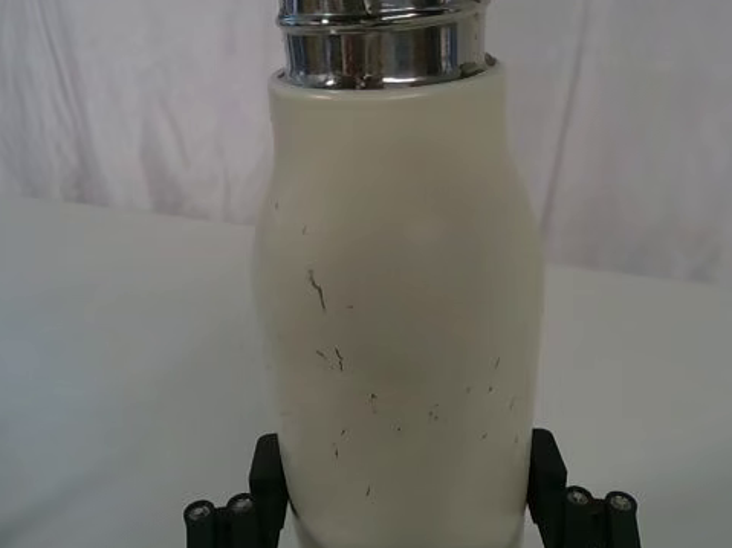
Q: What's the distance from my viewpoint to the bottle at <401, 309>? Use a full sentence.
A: The bottle at <401, 309> appears at a camera distance of 11.8 cm.
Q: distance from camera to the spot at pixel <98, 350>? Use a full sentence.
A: The spot at pixel <98, 350> lies at roughly 40.5 cm from the camera.
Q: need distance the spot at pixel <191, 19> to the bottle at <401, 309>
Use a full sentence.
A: In the real scene, the spot at pixel <191, 19> and the bottle at <401, 309> are separated by 52.8 cm, point to point.
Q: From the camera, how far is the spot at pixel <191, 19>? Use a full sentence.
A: The depth of the spot at pixel <191, 19> is 55.5 cm.
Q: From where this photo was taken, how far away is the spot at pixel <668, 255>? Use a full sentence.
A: The photo places the spot at pixel <668, 255> at a depth of 47.5 cm.
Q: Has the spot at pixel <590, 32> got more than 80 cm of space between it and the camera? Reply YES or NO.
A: NO
